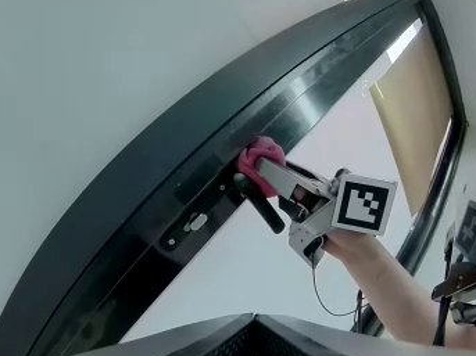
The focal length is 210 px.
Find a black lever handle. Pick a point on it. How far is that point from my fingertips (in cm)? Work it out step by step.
Where the fingertips would meet: pixel (275, 297), depth: about 11.0 cm
Black lever handle: pixel (250, 190), depth: about 32.1 cm
Ahead = object depth - fingertip depth = 32.1 - 11.0 = 21.1 cm
Right of the fingertips: about -2.5 cm
Down from the fingertips: about -7.0 cm
Straight-line distance = sqrt(ahead^2 + right^2 + down^2) = sqrt(21.1^2 + (-2.5)^2 + (-7.0)^2) = 22.4 cm
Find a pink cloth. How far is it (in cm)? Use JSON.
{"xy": [262, 148], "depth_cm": 30.5}
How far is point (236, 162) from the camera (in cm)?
31.9
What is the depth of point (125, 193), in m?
0.26
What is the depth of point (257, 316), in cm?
9.0
